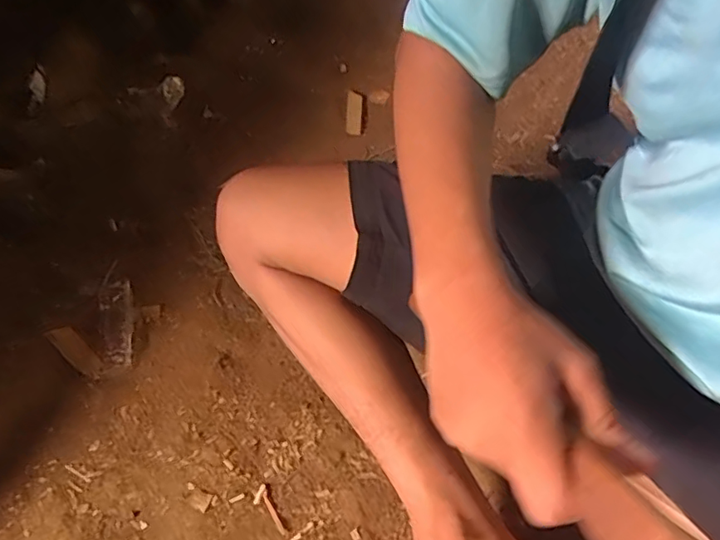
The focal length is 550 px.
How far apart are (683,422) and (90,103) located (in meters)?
1.008

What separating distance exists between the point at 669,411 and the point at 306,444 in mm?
356

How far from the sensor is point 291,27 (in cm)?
131.8

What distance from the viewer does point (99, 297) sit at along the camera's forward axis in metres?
0.715

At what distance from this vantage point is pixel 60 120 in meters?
0.908

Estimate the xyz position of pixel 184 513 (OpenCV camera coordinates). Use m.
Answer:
(-0.175, 0.244, 0.543)

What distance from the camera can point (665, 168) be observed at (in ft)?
1.153

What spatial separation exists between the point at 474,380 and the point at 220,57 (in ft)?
3.507

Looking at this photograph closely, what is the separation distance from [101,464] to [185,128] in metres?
0.539

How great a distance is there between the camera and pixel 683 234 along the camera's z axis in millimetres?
319

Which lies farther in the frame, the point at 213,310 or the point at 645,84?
the point at 213,310

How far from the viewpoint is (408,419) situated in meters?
0.494

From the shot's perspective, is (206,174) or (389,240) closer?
(389,240)

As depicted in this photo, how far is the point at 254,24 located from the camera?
48.03 inches

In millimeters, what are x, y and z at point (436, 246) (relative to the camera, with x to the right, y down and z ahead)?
(45, -14, 329)

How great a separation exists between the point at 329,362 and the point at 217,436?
0.190 m

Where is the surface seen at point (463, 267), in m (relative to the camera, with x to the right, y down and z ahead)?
(0.057, -0.002, 0.306)

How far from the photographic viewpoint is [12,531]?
1.788 ft

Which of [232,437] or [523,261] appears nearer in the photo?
[523,261]

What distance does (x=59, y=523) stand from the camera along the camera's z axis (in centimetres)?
54.3

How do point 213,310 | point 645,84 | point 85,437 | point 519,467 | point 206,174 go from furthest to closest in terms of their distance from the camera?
point 206,174 → point 213,310 → point 85,437 → point 645,84 → point 519,467

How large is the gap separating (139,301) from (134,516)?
26.6cm

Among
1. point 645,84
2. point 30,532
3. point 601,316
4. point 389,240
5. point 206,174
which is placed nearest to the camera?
point 645,84
